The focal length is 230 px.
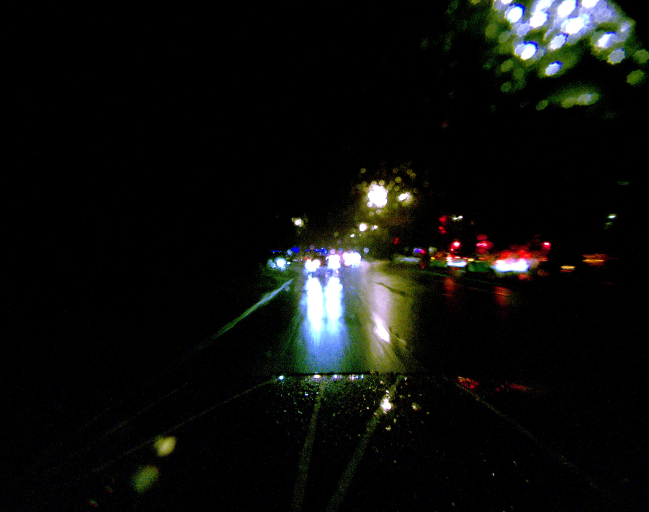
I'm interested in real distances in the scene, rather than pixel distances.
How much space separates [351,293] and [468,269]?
11.9m

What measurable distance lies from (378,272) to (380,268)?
516 cm

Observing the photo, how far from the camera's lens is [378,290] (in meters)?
10.3

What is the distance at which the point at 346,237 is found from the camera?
64.4m

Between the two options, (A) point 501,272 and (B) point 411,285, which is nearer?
(B) point 411,285

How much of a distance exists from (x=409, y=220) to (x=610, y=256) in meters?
20.7

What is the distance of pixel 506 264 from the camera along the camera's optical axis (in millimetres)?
13763

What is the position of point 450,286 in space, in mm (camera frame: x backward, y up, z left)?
(-10932, -1334, -5997)

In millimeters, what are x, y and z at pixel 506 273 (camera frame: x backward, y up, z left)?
(-13763, -924, -10891)

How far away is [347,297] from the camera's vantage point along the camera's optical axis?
8868mm

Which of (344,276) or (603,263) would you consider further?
(344,276)

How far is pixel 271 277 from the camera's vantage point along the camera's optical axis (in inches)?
574

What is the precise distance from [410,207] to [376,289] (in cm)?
2109

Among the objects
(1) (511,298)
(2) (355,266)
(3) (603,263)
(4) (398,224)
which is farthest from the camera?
(2) (355,266)

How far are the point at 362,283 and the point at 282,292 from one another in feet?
16.0

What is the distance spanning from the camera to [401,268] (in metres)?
24.0

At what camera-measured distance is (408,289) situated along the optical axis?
1042 cm

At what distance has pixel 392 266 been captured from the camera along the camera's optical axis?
2766 cm

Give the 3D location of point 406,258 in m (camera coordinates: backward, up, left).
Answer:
(-43.21, 0.08, -15.31)

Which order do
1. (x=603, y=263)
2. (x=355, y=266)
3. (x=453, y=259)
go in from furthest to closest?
(x=355, y=266) > (x=453, y=259) > (x=603, y=263)

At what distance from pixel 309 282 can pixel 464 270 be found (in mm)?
11900

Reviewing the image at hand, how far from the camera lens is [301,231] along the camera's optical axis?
43.2m

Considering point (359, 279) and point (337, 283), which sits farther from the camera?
point (359, 279)
